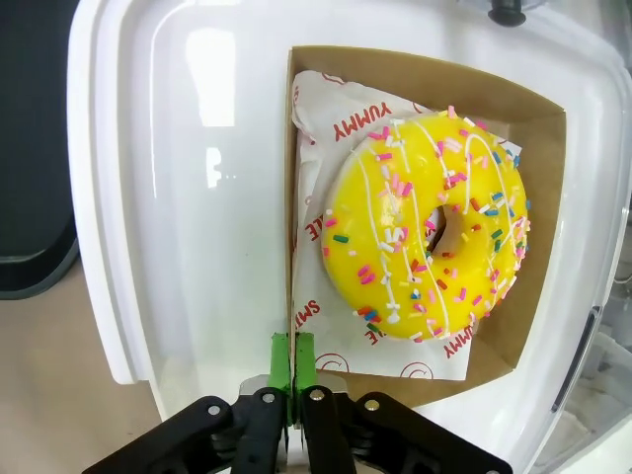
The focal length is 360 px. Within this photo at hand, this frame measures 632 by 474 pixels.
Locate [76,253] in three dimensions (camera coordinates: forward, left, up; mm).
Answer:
(143, 108, -2)

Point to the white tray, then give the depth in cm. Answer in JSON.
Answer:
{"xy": [179, 197], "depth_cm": 14.2}

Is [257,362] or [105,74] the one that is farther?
[257,362]

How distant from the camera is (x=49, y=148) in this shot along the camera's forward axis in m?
0.13

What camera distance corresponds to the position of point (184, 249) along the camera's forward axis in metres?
0.15

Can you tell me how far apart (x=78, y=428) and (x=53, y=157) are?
17.4 cm

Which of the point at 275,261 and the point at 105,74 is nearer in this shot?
the point at 105,74

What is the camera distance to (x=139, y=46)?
0.12m

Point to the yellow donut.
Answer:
[425,222]

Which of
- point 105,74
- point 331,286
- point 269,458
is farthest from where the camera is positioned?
point 331,286

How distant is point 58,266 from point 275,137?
120mm

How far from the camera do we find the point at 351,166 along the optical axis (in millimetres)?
122

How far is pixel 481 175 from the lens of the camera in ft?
0.40

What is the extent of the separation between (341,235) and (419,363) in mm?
78

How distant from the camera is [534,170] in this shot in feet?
0.50

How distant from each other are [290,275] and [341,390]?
0.05m

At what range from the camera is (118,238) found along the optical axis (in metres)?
0.13

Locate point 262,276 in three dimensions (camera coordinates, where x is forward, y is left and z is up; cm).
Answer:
(15.5, 2.1, -1.2)

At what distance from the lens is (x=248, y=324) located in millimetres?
162

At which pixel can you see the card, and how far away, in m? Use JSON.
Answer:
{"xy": [425, 74], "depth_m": 0.119}
